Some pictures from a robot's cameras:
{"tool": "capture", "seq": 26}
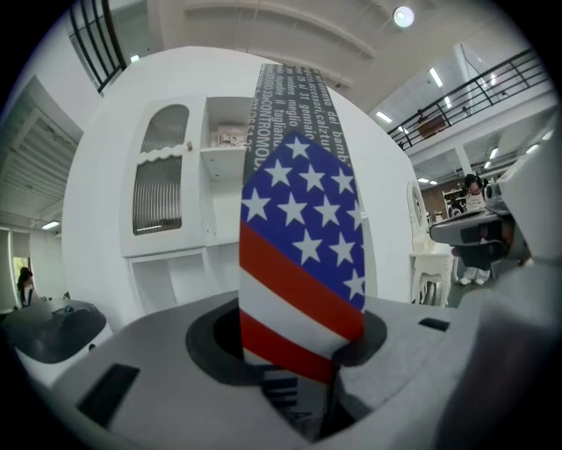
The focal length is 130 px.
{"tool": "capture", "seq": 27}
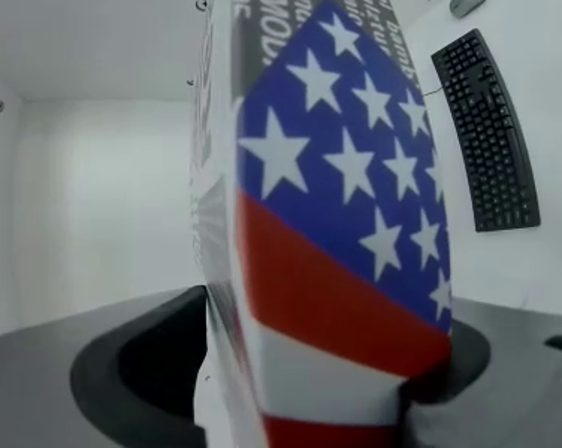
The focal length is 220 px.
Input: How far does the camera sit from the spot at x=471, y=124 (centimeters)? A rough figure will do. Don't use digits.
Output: thirty-five centimetres
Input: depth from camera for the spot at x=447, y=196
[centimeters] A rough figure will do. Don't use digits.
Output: forty-five centimetres
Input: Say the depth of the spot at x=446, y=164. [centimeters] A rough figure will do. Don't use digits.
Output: forty-four centimetres
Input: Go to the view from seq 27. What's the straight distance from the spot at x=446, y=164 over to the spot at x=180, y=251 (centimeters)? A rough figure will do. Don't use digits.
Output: fifty-seven centimetres
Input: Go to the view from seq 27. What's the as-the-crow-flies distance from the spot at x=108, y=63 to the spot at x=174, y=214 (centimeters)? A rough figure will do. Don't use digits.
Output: twenty-one centimetres
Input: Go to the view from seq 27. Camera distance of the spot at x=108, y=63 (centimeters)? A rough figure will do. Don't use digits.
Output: eighteen centimetres
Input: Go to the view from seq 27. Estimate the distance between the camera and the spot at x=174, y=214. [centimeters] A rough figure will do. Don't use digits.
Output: twenty-nine centimetres
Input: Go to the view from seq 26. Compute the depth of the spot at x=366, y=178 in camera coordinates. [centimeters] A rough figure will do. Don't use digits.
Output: ninety-six centimetres
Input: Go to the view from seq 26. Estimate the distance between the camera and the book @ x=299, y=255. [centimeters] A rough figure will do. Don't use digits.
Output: six centimetres
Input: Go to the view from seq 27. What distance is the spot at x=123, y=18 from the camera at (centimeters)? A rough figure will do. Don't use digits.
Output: thirteen centimetres
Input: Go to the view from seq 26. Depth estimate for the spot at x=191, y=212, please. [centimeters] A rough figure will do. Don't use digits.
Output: thirty-four centimetres
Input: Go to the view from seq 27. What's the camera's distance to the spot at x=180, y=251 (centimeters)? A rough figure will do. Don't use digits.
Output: thirty centimetres
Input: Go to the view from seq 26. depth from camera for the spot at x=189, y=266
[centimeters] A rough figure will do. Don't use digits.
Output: fifty-two centimetres
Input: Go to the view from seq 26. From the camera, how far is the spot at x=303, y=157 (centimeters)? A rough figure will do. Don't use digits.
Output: seven centimetres
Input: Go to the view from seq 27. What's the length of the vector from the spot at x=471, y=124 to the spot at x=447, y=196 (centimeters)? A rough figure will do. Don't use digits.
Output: seventeen centimetres
